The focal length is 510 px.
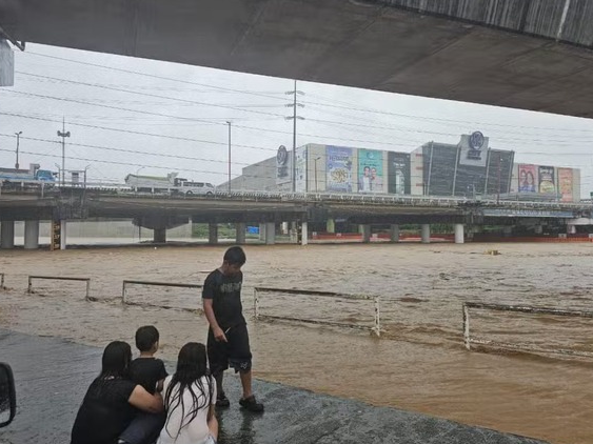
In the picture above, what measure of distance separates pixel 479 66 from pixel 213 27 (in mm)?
6009

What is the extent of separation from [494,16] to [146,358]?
8.37 meters

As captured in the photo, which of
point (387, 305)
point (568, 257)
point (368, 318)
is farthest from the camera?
point (568, 257)

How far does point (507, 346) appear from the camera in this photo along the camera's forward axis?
8546mm

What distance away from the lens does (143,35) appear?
9582 mm

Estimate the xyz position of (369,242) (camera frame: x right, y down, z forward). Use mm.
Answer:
(11365, 3213, 79620)

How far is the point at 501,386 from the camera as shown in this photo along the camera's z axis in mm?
6944

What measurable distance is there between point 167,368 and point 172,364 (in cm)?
34

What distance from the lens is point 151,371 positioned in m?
3.83

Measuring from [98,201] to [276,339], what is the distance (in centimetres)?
4861

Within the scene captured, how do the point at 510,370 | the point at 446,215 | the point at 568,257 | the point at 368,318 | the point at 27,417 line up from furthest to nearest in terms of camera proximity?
the point at 446,215, the point at 568,257, the point at 368,318, the point at 510,370, the point at 27,417

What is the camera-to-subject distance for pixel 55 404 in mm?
5521

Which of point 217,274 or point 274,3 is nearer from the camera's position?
point 217,274

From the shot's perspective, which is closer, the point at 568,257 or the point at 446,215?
the point at 568,257

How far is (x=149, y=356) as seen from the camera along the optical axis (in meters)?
3.99

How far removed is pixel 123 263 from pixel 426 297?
2474 cm

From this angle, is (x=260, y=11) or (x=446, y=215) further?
(x=446, y=215)

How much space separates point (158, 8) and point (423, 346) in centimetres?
763

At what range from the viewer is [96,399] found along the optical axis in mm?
3450

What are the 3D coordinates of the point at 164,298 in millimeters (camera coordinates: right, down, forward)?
(-4461, 2587, 17286)

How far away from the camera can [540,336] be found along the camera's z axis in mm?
10786

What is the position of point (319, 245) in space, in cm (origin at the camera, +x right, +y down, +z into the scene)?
(314, 322, 6914)

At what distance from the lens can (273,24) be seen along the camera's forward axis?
9175mm
